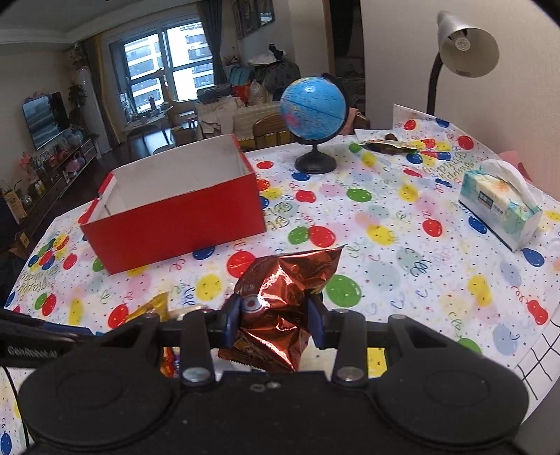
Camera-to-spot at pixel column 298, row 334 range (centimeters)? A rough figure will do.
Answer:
13cm
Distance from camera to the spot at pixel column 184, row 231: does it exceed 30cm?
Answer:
Yes
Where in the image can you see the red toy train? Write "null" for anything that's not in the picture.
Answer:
null
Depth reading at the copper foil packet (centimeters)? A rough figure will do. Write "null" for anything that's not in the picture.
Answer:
14cm
